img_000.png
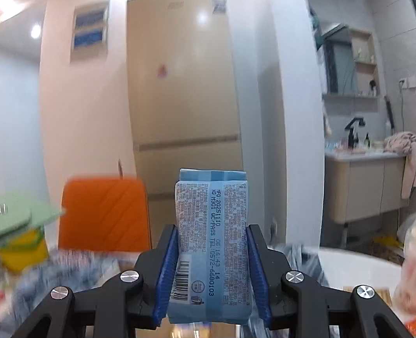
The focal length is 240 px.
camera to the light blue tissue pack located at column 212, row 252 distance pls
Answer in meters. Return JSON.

{"answer_m": 0.11}

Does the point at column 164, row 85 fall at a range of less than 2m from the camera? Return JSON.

{"answer": true}

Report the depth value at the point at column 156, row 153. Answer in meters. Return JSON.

{"answer_m": 1.11}

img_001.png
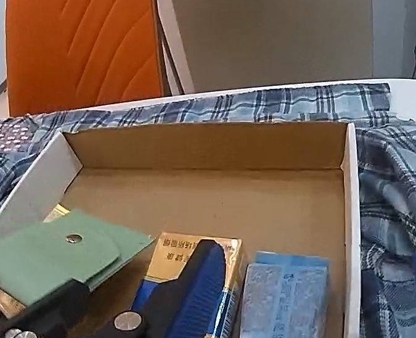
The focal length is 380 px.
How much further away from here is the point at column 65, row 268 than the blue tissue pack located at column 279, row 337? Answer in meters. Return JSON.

{"answer_m": 0.03}

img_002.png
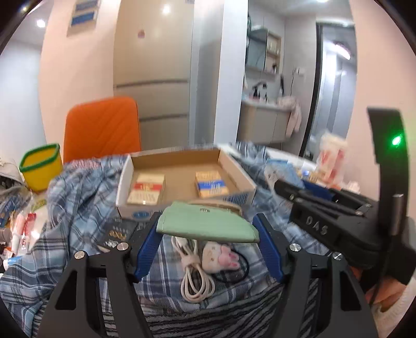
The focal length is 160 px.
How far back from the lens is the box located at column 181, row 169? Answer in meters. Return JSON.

{"answer_m": 0.39}

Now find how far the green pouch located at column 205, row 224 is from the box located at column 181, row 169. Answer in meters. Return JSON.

{"answer_m": 0.30}

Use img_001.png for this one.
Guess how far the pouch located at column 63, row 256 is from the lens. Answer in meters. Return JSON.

{"answer_m": 0.19}

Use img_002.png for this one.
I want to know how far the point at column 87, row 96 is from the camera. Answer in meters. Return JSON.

{"answer_m": 1.03}

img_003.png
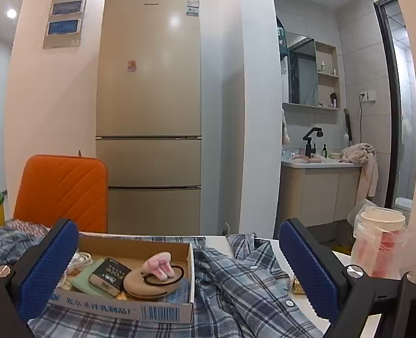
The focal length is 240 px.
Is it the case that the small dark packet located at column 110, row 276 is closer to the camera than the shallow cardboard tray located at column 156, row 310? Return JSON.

{"answer": false}

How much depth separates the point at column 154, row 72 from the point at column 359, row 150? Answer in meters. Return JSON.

{"answer_m": 0.43}

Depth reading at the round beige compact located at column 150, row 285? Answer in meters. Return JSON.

{"answer_m": 0.30}

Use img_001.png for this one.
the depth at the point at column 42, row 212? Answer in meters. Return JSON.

{"answer_m": 0.29}

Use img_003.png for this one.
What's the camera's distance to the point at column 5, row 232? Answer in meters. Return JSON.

{"answer_m": 0.37}

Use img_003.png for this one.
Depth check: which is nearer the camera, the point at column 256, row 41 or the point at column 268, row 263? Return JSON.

{"answer": "point at column 268, row 263"}

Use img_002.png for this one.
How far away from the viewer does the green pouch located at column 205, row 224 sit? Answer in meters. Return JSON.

{"answer_m": 0.10}

